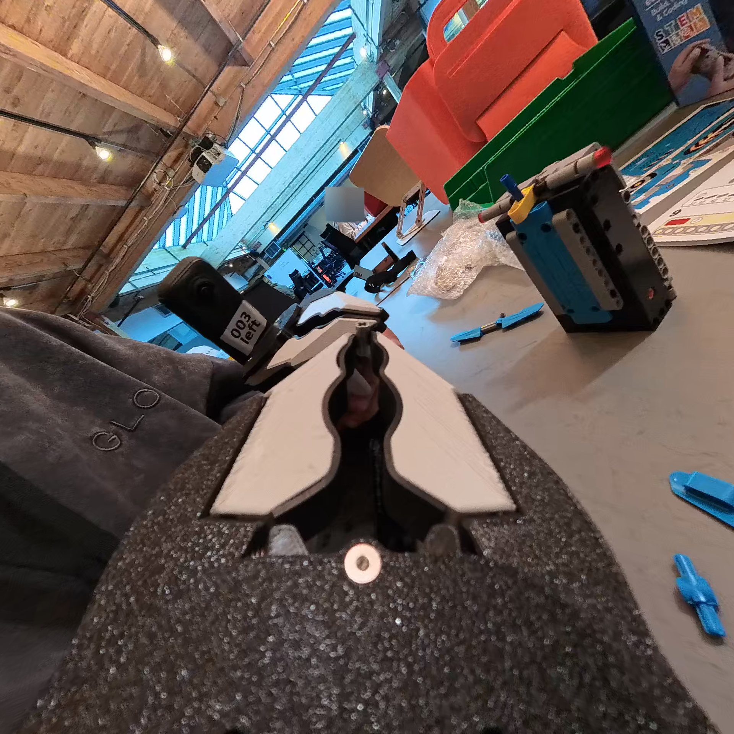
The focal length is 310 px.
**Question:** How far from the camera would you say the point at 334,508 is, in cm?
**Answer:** It's about 7.6 cm away.

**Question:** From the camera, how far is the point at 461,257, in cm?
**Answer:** Looks like 44.9 cm.

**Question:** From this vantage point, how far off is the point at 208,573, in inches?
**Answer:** The depth is 2.1 in.

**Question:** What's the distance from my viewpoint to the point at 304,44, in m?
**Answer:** The camera is 4.010 m from the point at 304,44.

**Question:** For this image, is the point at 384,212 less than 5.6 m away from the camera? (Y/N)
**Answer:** Y

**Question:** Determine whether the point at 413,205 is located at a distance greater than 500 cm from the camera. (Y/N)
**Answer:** N

